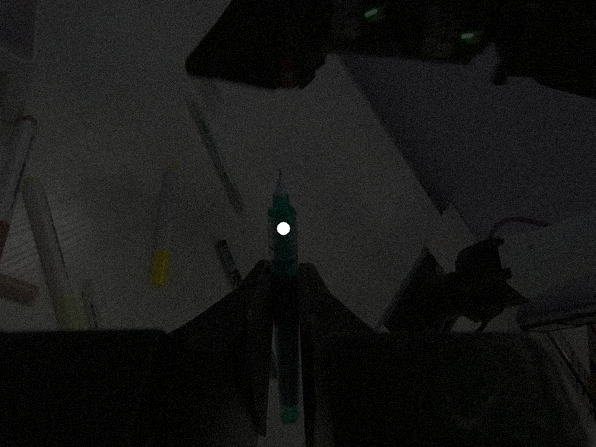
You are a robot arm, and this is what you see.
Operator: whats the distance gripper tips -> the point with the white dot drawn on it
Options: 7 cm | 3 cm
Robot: 3 cm
